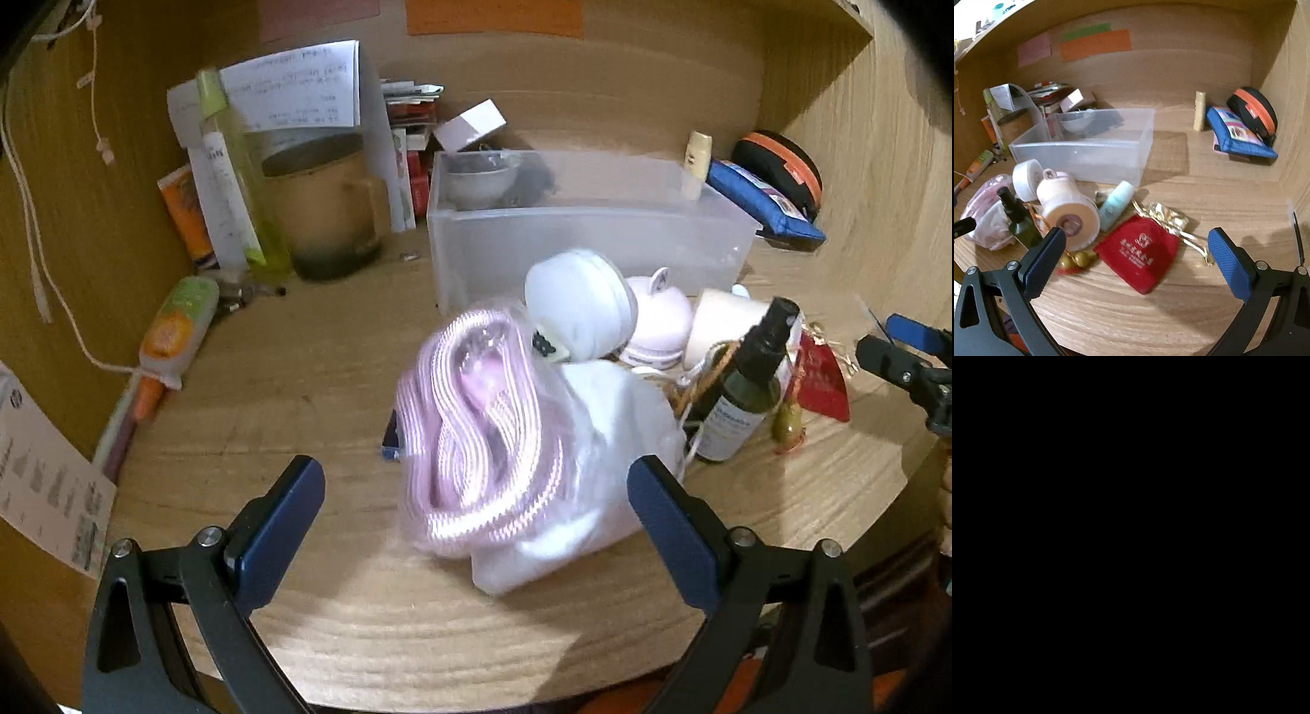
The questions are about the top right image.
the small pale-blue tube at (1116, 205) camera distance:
20.5 centimetres
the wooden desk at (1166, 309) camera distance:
11.7 centimetres
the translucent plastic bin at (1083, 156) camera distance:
23.7 centimetres
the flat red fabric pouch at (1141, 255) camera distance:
15.7 centimetres
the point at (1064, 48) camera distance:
34.7 centimetres
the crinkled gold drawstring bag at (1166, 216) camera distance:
18.3 centimetres
